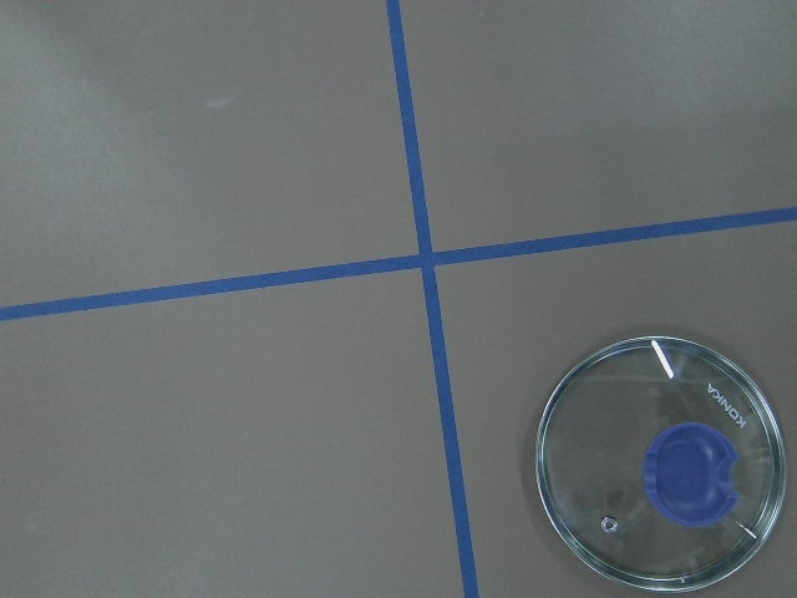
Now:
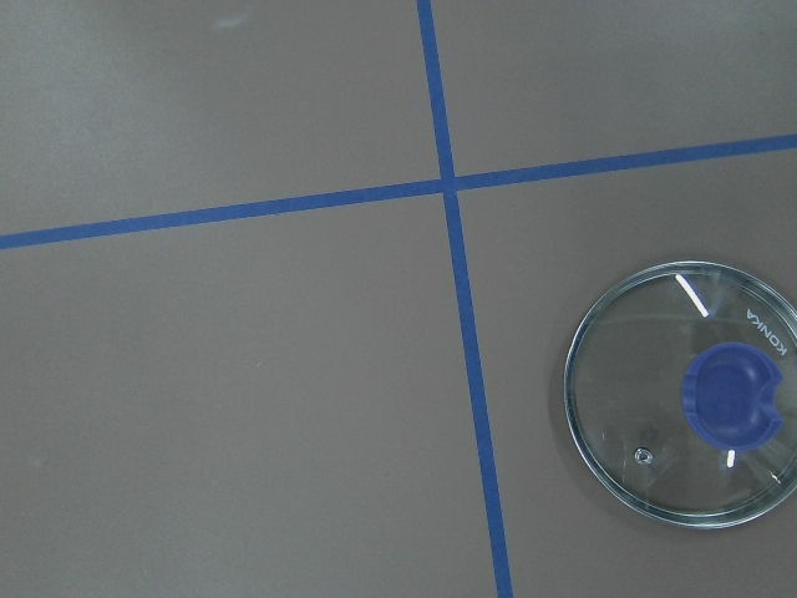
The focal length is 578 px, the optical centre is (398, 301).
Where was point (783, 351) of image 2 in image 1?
[743, 424]
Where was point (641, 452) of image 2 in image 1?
[608, 521]
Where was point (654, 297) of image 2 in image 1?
[622, 368]
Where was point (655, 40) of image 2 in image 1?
[623, 122]
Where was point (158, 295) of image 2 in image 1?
[150, 366]
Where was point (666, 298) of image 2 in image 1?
[633, 370]
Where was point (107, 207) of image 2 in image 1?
[101, 280]
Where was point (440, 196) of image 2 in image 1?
[419, 271]
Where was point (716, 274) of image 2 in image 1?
[679, 348]
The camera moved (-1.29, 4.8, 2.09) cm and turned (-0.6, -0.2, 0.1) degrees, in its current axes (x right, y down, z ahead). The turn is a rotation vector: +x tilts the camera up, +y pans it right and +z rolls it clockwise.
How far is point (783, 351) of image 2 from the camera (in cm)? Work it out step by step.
Same point in image 1: (743, 424)
Lens distortion: small
Without the rotation = (743, 424) rotated by (0.6, 0.2, -0.1) degrees = (745, 417)
Disparity in y = 417 - 351 = 66 px
Pixels from centre = 417 - 301 = 116 px
Depth = (focal length × move down - pixels from centre × move ahead) / disparity = (578 × 4.8 - 116 × 2.09) / 66 = (2774.4 - 242.44) / 66 = 2531.96 / 66 = 38.4 cm
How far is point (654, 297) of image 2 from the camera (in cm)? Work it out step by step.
Same point in image 1: (622, 368)
Lens distortion: small
Without the rotation = (622, 368) rotated by (0.6, 0.2, -0.1) degrees = (624, 362)
Disparity in y = 362 - 297 = 65 px
Pixels from centre = 362 - 301 = 61 px
Depth = (focal length × move down - pixels from centre × move ahead) / disparity = (578 × 4.8 - 61 × 2.09) / 65 = (2774.4 - 127.49) / 65 = 2646.91 / 65 = 40.7 cm
